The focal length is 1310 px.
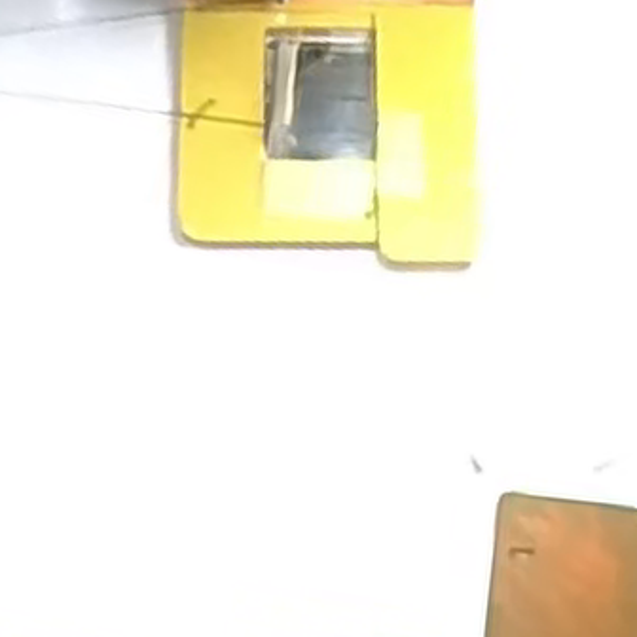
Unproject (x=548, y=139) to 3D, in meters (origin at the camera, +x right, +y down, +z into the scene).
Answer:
(0.056, -0.043, 0.316)

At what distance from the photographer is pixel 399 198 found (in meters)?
0.306

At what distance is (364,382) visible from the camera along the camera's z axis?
1.001 feet

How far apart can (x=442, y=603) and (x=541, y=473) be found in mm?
37

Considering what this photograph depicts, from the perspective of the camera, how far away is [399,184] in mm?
306

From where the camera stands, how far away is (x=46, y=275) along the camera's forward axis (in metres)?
0.304

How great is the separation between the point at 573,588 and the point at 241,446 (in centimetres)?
8.0

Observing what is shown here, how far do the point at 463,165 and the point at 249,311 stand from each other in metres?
0.061

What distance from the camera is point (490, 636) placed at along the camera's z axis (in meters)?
0.290

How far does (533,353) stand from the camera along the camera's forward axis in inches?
12.09

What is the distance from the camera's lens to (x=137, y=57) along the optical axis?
0.320 m

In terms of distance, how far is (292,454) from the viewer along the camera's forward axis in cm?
30.2

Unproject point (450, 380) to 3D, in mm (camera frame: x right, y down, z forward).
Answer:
(30, 14, 305)

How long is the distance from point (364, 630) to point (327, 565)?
1.6 centimetres

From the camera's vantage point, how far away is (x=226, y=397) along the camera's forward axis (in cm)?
30.3

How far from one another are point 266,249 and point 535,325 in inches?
2.58

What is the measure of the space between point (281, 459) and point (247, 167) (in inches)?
2.68

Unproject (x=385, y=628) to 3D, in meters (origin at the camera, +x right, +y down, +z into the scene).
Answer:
(0.015, 0.068, 0.294)
